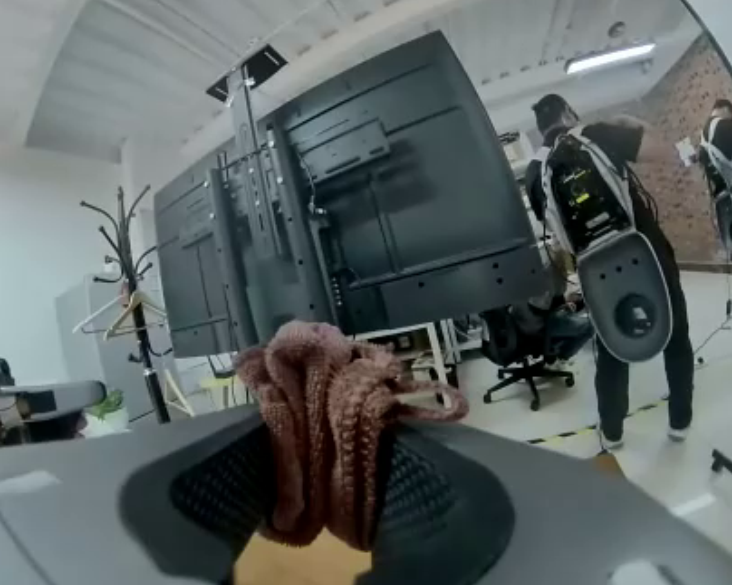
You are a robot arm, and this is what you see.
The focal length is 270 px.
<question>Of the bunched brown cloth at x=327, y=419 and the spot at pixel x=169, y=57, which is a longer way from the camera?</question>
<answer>The spot at pixel x=169, y=57</answer>
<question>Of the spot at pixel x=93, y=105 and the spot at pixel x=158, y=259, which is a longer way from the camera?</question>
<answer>The spot at pixel x=93, y=105</answer>
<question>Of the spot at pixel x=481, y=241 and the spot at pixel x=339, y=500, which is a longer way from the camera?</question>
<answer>The spot at pixel x=481, y=241</answer>
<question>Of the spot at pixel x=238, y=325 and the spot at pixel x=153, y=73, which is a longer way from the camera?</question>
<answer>The spot at pixel x=153, y=73</answer>
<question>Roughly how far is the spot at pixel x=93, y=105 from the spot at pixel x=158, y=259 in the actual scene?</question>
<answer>178.7 centimetres</answer>
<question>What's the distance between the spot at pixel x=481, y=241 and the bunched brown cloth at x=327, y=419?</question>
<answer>53.2 centimetres</answer>
